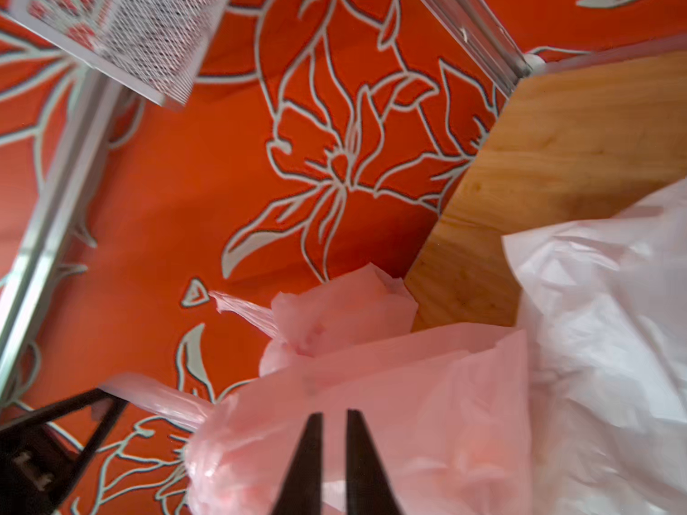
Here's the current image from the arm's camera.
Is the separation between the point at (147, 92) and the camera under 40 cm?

Yes.

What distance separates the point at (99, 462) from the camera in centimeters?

From the viewpoint of this photo, the point at (99, 462) is 45.0 cm away.

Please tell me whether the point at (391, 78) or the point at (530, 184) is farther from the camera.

Of the point at (391, 78) and the point at (530, 184), the one with the larger depth is the point at (391, 78).

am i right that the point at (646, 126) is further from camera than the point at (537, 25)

No.

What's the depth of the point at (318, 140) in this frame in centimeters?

In camera coordinates, the point at (318, 140) has a depth of 41.5 cm.

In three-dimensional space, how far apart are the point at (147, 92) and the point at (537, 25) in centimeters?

The Euclidean distance from the point at (147, 92) to the point at (537, 25) measures 44.9 cm.

